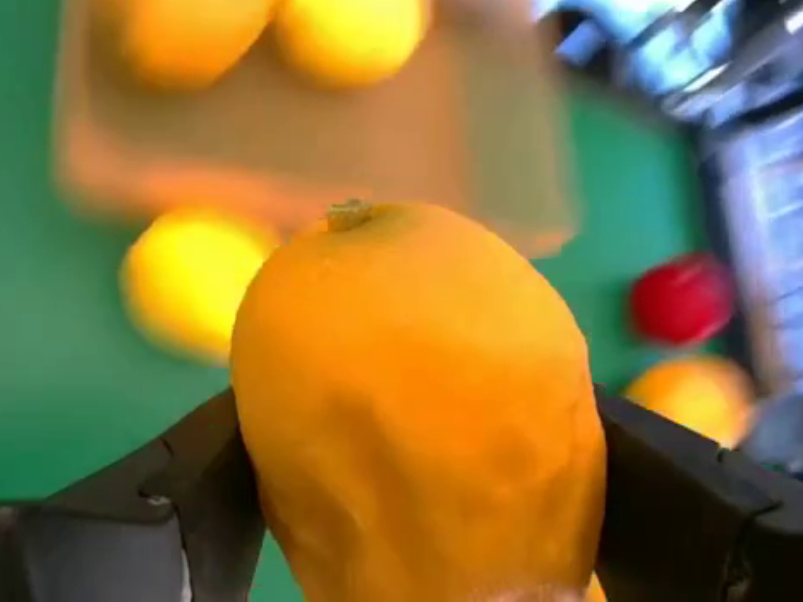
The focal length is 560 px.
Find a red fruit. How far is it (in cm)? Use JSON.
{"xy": [682, 301], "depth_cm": 41.3}
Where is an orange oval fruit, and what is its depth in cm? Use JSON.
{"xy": [422, 433], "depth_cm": 6.9}
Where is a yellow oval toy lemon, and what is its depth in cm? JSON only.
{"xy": [350, 26], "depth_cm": 26.6}
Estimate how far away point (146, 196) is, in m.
0.198
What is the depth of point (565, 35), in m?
0.464
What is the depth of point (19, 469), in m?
0.202
